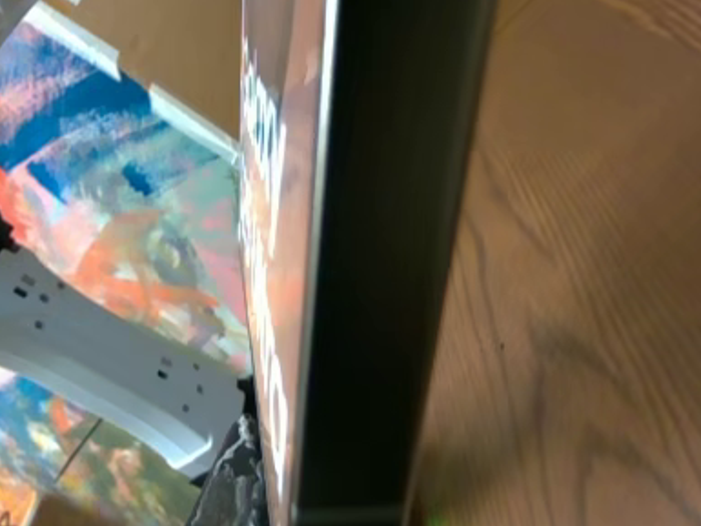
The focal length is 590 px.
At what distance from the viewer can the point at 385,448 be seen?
1.64 inches

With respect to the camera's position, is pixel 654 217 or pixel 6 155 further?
pixel 6 155

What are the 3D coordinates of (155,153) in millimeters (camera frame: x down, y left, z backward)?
(-175, 312, -906)

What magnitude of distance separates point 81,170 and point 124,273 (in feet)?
0.711

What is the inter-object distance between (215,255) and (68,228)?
0.263 m

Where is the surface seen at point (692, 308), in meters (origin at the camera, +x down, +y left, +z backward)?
(0.027, -0.208, -0.394)

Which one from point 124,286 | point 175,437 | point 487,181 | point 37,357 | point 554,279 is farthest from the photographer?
point 124,286

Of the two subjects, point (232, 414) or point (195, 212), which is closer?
point (232, 414)

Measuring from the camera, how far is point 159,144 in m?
0.896

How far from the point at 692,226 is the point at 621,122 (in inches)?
5.76

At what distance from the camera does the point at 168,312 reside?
1.099 m

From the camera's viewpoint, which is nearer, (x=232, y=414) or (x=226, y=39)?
(x=232, y=414)

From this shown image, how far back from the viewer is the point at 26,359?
13.40 inches

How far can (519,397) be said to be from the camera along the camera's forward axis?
460 millimetres

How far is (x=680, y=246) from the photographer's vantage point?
0.425 metres

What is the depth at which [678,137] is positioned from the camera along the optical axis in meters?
0.478

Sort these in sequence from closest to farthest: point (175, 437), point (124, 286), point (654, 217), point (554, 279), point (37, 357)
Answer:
point (37, 357)
point (175, 437)
point (654, 217)
point (554, 279)
point (124, 286)

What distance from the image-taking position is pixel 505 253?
1.837 ft

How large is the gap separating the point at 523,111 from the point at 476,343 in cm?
28.2

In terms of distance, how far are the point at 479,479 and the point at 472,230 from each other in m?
0.257

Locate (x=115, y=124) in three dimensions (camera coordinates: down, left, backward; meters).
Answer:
(-0.216, 0.366, -0.871)

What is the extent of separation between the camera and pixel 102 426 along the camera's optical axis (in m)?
1.275

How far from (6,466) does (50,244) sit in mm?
716
